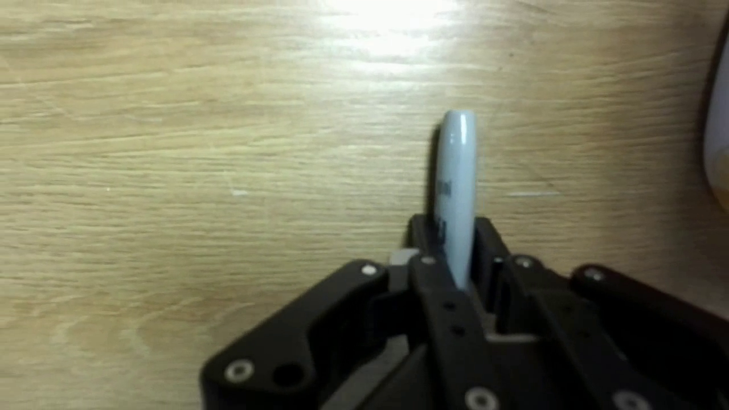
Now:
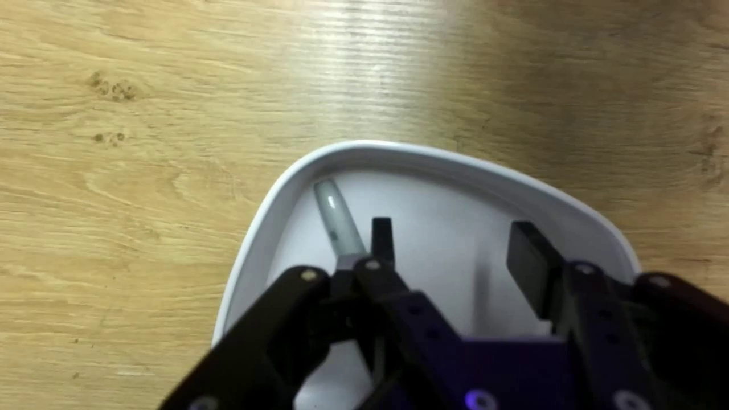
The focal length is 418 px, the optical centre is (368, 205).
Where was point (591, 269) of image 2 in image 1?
on the gripper
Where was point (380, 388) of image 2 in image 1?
on the gripper
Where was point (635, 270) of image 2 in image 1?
moved
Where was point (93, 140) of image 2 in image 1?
out of view
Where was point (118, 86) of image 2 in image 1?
out of view
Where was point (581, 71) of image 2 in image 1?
out of view
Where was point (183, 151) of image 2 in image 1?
out of view
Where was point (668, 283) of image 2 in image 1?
on the gripper
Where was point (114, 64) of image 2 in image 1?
out of view
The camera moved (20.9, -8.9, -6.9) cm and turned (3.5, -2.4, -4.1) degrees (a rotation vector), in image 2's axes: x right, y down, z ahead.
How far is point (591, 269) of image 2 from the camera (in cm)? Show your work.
Match in image 1: it moves with the camera, so can't triangulate
Depth ≈ 12.5 cm
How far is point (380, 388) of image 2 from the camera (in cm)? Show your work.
Match in image 1: it moves with the camera, so can't triangulate
Depth ≈ 8.3 cm
